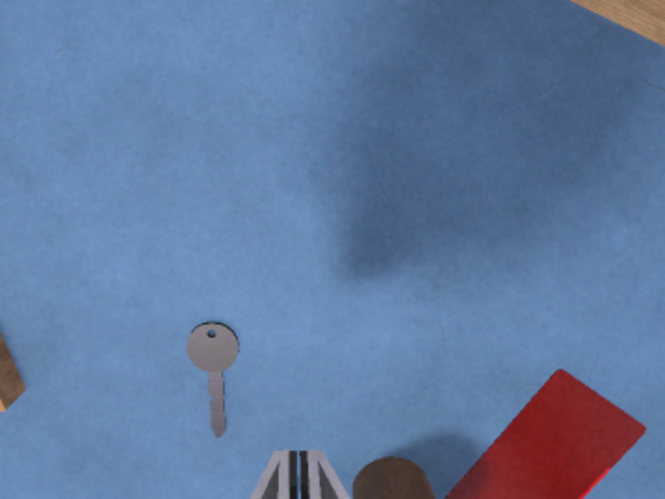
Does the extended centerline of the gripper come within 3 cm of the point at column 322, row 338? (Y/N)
Y

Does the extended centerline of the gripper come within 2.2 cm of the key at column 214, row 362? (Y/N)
N

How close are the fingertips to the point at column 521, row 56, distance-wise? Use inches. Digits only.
7.2

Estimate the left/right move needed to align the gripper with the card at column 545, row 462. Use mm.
right 118

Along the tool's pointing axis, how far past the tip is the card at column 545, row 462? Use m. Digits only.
0.109

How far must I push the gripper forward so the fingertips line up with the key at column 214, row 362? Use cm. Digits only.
10.8

